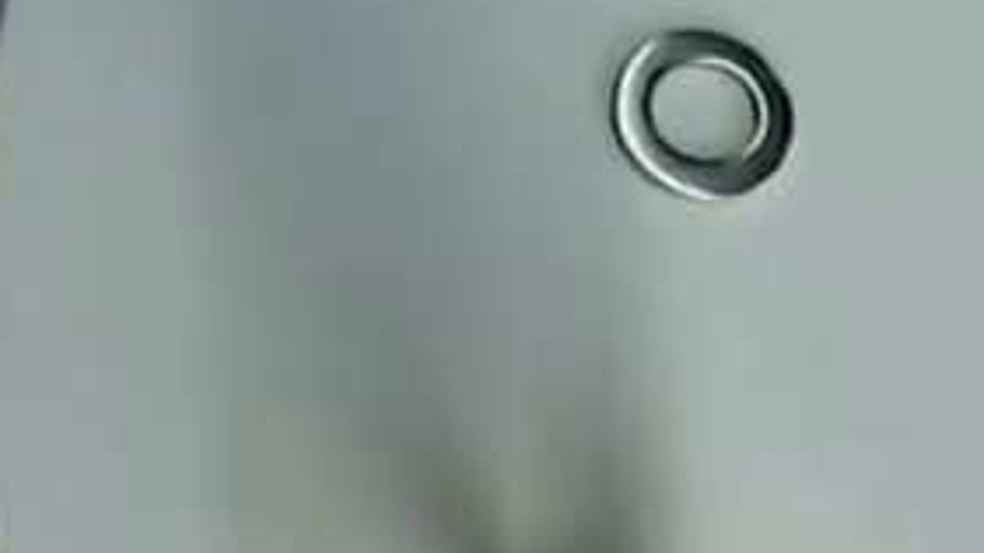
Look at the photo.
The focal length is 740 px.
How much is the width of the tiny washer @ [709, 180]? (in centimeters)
Approximately 3.5 centimeters.
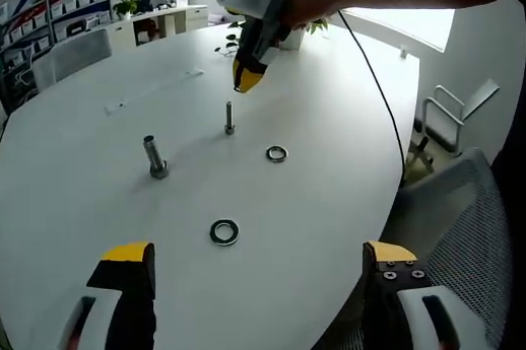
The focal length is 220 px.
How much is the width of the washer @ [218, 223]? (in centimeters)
Approximately 3.3 centimeters.
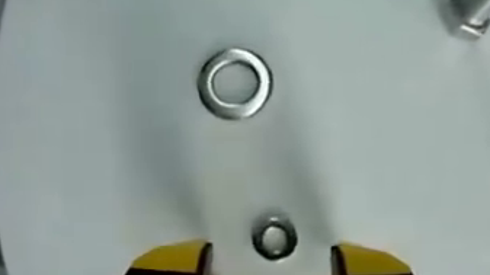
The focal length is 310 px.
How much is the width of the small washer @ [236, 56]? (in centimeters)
Approximately 3.4 centimeters.
